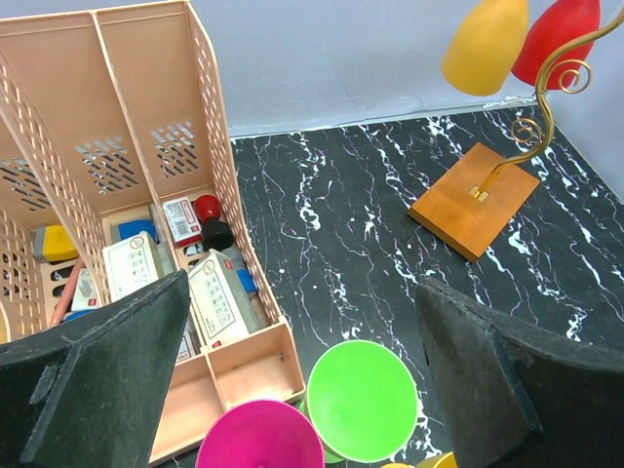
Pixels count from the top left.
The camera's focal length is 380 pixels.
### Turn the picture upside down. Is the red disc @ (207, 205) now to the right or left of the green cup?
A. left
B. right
B.

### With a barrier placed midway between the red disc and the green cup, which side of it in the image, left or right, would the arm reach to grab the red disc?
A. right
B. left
B.

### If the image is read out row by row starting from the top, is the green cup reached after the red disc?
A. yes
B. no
A.

